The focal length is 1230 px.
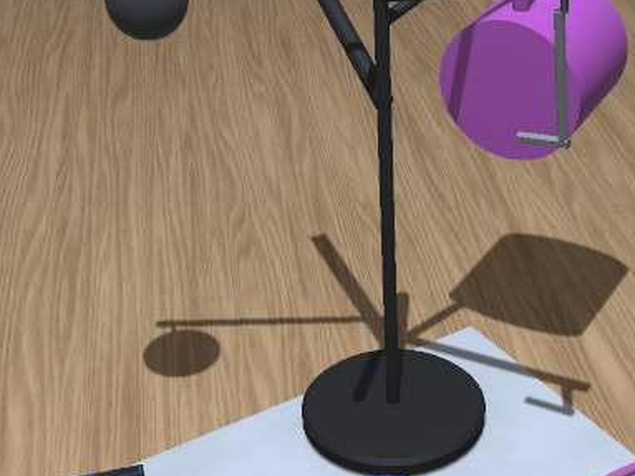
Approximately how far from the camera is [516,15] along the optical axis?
2.282 feet

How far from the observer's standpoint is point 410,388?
2.575ft

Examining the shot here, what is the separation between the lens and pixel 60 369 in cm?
84.9

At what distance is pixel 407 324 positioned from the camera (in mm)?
872

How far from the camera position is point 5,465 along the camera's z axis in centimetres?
76.6

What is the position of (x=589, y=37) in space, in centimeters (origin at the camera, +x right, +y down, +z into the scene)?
(15.6, -11.5, 70.6)

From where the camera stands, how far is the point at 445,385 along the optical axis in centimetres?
78.6

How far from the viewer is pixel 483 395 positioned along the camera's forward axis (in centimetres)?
77.9

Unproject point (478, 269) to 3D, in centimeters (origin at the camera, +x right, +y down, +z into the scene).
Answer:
(12.1, 2.4, 92.8)

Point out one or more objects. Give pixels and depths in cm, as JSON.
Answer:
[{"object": "mug", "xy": [519, 62], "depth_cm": 70.0}, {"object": "hex key", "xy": [561, 92], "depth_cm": 60.4}]

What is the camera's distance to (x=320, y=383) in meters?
0.795
